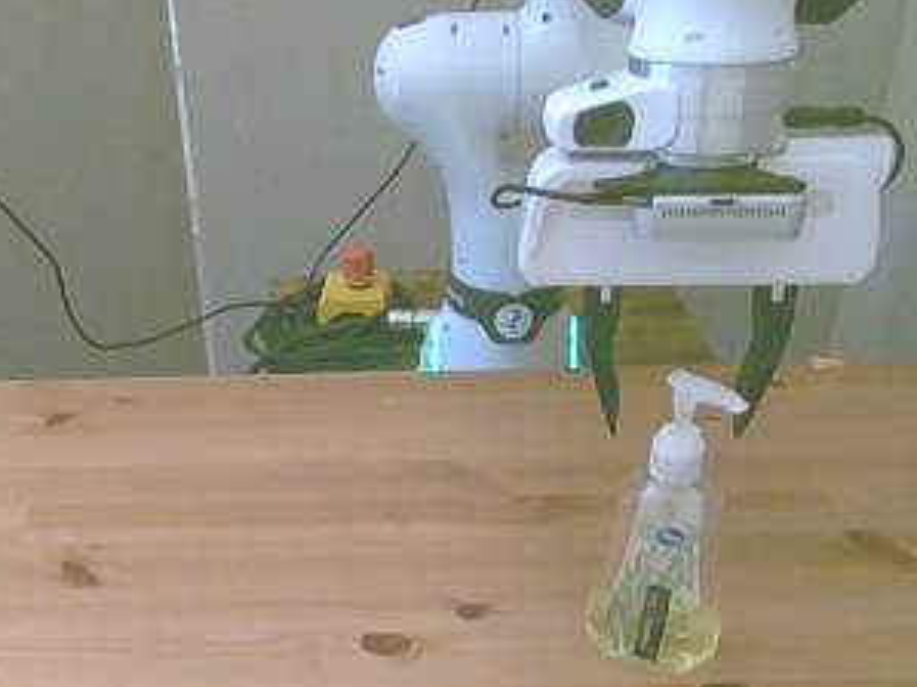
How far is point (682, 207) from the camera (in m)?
0.67
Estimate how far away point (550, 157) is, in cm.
66.3
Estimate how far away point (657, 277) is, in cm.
68.8
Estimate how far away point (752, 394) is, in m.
0.72
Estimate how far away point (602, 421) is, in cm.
73.8
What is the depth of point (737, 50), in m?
0.61
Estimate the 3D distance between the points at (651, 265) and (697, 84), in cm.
10.6
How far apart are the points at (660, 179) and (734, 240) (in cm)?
5.6
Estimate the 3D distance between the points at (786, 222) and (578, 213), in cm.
11.3
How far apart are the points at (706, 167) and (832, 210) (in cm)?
7.8
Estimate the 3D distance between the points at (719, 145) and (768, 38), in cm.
5.5
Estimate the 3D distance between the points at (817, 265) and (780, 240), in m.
0.03
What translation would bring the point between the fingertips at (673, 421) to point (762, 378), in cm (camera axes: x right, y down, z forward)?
4.4, -2.4, -2.9
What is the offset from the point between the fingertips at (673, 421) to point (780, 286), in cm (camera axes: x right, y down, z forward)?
4.5, -7.5, -5.5
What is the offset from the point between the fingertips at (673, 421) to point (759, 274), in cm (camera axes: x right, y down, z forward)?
3.0, -8.0, -6.4
